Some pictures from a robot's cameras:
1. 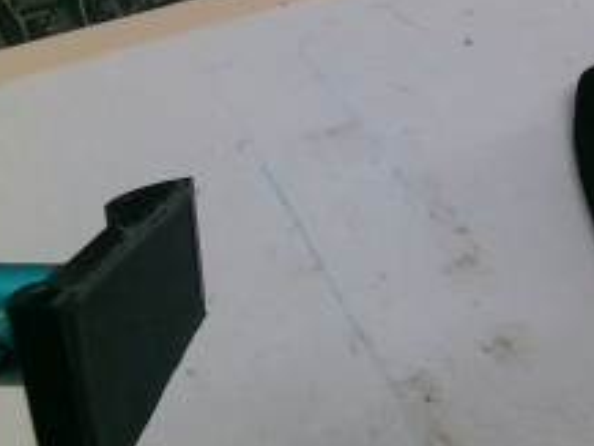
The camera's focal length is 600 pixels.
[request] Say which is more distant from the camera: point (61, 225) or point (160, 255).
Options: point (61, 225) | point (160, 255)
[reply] point (61, 225)
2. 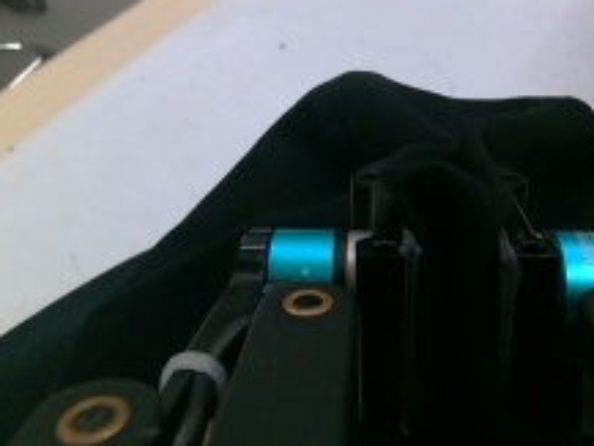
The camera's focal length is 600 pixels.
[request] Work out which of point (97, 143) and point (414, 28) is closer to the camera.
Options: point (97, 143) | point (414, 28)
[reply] point (97, 143)
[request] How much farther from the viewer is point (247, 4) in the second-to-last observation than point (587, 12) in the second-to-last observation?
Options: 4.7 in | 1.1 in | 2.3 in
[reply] 2.3 in
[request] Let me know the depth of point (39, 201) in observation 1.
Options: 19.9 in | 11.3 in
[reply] 11.3 in
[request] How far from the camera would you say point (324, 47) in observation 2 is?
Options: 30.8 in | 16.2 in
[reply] 16.2 in
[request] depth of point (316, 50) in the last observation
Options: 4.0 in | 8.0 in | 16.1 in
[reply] 16.1 in
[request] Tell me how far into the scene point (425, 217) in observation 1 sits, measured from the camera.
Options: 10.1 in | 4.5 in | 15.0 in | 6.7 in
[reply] 10.1 in
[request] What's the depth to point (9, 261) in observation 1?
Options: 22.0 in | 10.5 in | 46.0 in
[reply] 10.5 in
